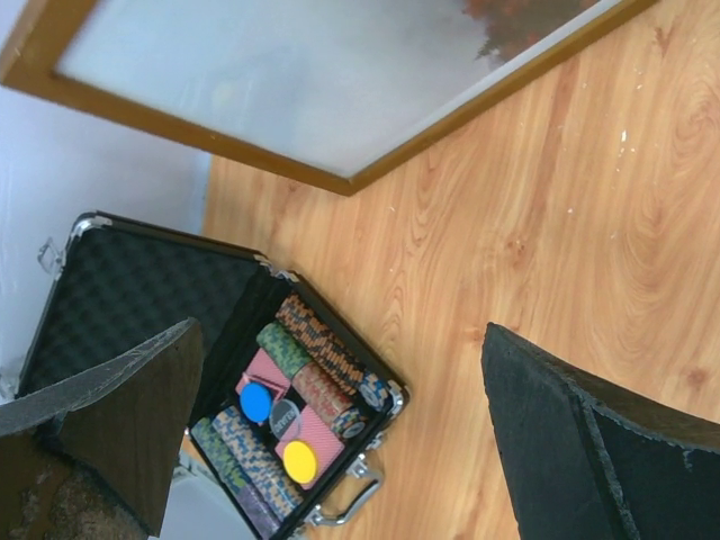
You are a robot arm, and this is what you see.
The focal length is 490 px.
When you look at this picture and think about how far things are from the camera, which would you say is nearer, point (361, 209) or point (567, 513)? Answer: point (567, 513)
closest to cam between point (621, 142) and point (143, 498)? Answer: point (143, 498)
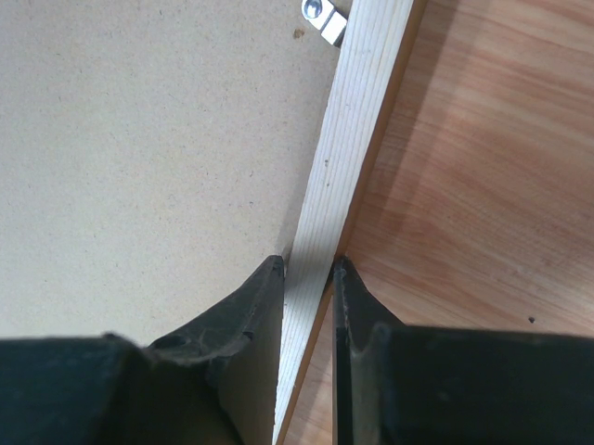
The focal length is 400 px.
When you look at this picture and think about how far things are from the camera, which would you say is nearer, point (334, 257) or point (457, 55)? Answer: point (457, 55)
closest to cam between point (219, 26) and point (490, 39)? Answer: point (490, 39)
